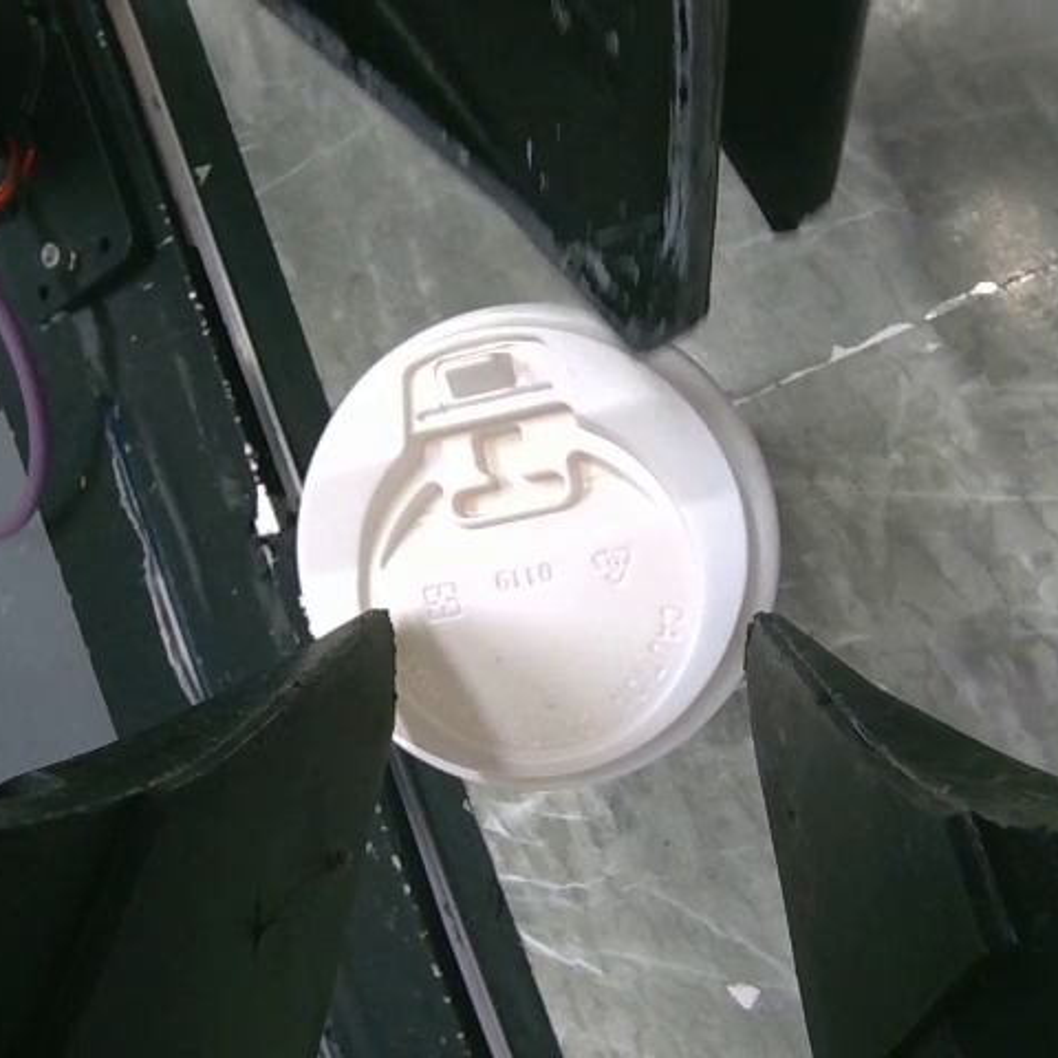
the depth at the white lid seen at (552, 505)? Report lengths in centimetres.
About 14.5 cm from the camera.
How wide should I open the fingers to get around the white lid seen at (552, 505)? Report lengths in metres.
Looks like 0.071 m.
